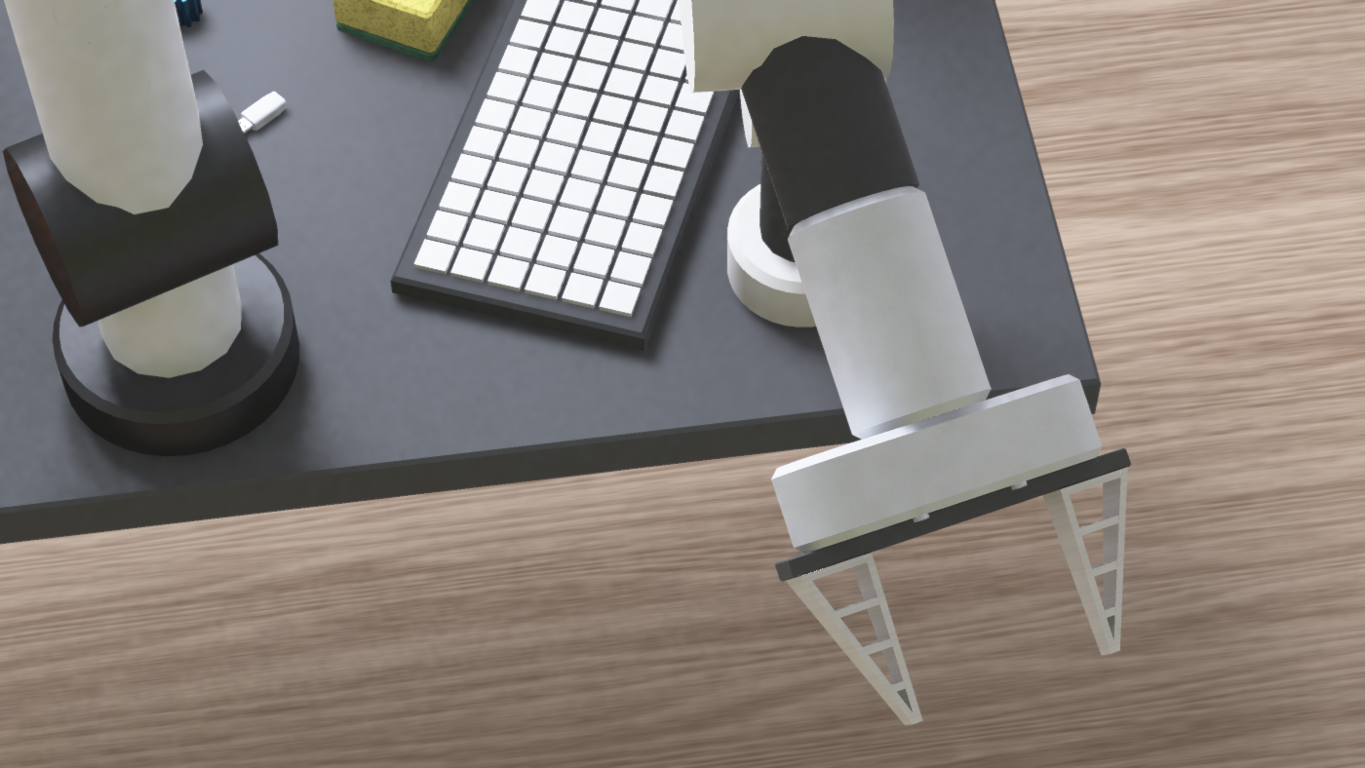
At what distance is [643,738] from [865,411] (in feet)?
4.06

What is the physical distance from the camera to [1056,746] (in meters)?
2.07

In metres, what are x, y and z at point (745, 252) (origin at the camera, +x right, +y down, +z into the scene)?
(0.030, -0.063, 1.380)

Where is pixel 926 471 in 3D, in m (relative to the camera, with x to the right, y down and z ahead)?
(0.074, 0.026, 0.859)

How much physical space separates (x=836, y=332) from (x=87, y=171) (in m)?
0.47

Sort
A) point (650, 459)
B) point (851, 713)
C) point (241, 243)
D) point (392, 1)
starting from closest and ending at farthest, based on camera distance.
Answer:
point (241, 243)
point (650, 459)
point (392, 1)
point (851, 713)

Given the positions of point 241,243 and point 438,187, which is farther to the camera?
point 438,187

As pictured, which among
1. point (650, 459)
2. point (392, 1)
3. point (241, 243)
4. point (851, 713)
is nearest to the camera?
point (241, 243)

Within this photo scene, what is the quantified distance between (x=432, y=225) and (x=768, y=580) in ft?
2.62

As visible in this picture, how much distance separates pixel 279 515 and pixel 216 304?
0.89 m

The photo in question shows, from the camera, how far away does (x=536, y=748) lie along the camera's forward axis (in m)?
2.07

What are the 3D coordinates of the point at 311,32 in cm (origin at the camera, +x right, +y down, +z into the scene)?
(-19.6, -18.6, 151.0)

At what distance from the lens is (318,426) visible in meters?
1.36

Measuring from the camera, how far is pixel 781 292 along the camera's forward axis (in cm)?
137.3

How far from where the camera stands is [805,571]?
0.86m

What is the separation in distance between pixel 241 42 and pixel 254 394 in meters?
0.25

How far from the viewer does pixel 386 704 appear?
2.10 m

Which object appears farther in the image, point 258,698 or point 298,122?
point 258,698

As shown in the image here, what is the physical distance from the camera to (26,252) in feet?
4.68

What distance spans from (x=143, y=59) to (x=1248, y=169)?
1.40 metres

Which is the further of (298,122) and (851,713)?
(851,713)

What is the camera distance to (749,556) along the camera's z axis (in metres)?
2.17

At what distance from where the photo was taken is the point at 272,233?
1277 mm
